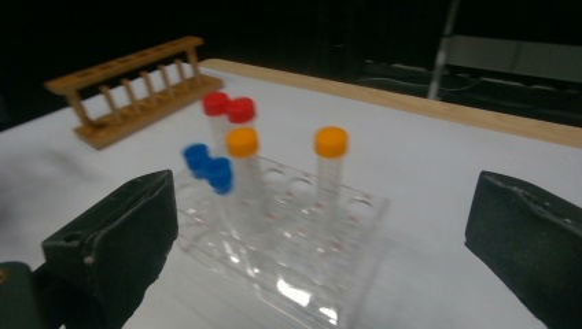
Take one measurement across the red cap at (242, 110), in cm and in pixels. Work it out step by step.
Real size ≈ 1.9 cm
Opposite edges: (227, 110), (254, 110)
Size in pixels = 254 - 227 = 27 px
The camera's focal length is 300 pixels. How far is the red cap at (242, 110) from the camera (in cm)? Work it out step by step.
Depth = focal length · real size / size in pixels = 300 · 1.9 / 27 = 21.1 cm
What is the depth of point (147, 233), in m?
0.075
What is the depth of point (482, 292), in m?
0.220
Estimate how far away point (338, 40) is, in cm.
161.6
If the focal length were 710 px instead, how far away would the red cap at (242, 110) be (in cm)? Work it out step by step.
Depth = focal length · real size / size in pixels = 710 · 1.9 / 27 = 50.0 cm
